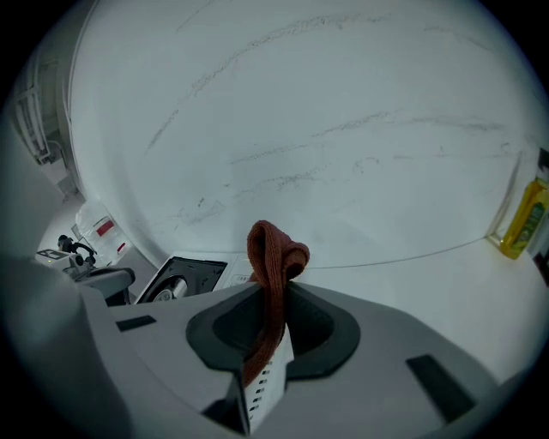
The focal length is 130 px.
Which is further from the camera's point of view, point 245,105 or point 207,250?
point 207,250

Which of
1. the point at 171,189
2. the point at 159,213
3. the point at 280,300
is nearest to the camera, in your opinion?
the point at 280,300

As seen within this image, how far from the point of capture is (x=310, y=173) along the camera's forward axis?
0.13m

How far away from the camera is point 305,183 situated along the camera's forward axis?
0.445 ft

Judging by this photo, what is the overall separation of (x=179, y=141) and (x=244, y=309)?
0.693 feet

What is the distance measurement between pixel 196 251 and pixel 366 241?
0.38 m

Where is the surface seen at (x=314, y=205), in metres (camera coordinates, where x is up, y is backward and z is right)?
(0.016, -0.149, 0.046)

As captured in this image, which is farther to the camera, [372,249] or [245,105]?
[372,249]

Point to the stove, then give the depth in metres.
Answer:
(185, 278), 0.197 metres

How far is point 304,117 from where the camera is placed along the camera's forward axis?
0.321ft

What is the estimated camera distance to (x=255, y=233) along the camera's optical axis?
106mm

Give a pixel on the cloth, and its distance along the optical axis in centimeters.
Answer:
(272,256), 9.8 centimeters

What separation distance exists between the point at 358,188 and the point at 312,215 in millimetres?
62

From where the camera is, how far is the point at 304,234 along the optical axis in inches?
7.06

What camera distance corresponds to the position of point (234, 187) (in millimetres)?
163

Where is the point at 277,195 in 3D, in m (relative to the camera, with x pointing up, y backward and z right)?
(0.029, -0.154, 0.003)

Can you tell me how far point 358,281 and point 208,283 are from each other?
9.21 inches

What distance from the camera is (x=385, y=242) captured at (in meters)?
0.15

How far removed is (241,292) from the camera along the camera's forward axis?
0.08 meters
